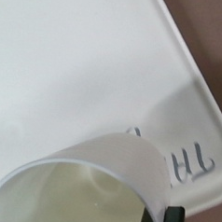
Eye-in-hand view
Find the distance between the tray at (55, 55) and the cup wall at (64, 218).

About 11.5 centimeters apart.

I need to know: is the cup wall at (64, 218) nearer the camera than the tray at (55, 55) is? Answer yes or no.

yes

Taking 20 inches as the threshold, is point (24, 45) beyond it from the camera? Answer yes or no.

no

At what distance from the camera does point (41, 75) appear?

27.4 centimeters, roughly.

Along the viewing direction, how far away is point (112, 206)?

The camera is 23.5 centimeters from point (112, 206).

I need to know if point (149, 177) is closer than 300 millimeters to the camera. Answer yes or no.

yes

